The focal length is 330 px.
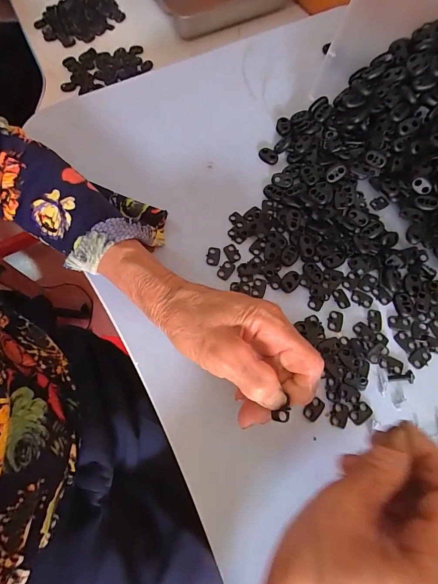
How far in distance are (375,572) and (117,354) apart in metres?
0.358

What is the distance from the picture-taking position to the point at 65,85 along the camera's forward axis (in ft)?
1.536

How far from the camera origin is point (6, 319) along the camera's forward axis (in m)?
0.351

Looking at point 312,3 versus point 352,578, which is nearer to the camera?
point 352,578

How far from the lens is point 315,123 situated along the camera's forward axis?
0.336m

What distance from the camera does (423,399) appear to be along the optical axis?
271 millimetres

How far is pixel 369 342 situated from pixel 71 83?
542mm

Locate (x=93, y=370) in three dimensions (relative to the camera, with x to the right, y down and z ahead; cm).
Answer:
(-15.3, 9.4, 39.9)

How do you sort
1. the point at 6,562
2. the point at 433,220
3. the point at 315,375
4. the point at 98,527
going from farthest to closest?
the point at 98,527, the point at 433,220, the point at 6,562, the point at 315,375

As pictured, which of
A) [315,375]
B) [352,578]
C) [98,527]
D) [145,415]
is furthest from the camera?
[145,415]

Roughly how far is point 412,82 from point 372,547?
362 millimetres

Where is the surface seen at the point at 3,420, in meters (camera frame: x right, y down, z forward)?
(-0.175, 0.103, 0.266)

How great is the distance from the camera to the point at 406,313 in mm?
291

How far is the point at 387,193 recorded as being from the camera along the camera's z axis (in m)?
0.315

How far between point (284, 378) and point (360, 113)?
26.8 cm

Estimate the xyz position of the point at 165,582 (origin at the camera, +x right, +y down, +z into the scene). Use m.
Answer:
(-0.053, 0.279, 0.335)

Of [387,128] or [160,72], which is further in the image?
[160,72]

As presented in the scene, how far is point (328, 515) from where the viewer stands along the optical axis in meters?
0.176

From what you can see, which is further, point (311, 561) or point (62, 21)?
point (62, 21)

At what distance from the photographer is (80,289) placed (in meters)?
1.052

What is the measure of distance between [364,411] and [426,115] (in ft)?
0.908

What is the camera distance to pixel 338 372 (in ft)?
0.895

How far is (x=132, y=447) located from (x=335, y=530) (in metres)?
0.274
